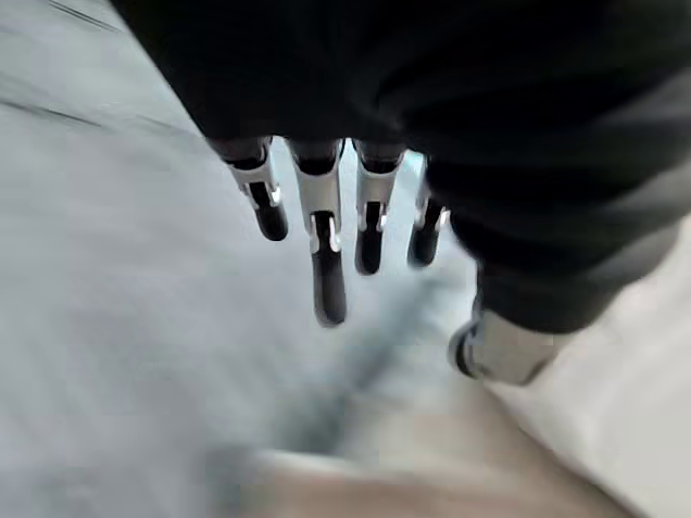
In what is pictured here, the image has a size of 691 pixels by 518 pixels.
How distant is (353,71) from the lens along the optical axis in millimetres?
63

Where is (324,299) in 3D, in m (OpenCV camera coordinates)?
(-0.009, 0.018, 0.144)

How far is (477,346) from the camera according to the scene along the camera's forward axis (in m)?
0.10

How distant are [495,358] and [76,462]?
222 mm

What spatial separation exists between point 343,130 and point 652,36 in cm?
6.0

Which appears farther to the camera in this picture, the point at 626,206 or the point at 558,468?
the point at 558,468

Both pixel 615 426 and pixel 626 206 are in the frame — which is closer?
pixel 626 206

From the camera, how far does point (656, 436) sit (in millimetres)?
162

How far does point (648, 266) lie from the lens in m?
0.06

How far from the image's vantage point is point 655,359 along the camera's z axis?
0.17 meters

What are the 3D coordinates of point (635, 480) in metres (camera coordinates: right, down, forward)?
(0.153, 0.117, 0.165)

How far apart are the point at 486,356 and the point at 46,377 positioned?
247 millimetres

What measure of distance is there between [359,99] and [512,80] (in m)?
0.03

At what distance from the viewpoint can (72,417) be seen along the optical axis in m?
0.19

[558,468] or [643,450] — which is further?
[558,468]

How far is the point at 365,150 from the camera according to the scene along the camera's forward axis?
0.13m

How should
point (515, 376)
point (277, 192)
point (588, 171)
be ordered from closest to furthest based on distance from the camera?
1. point (588, 171)
2. point (515, 376)
3. point (277, 192)

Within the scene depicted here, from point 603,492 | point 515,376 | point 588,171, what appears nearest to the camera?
point 588,171

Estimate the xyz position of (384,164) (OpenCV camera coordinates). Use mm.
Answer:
(15, -37, 131)

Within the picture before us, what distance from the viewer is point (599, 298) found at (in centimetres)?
6.6

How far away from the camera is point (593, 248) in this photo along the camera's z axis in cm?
5.9
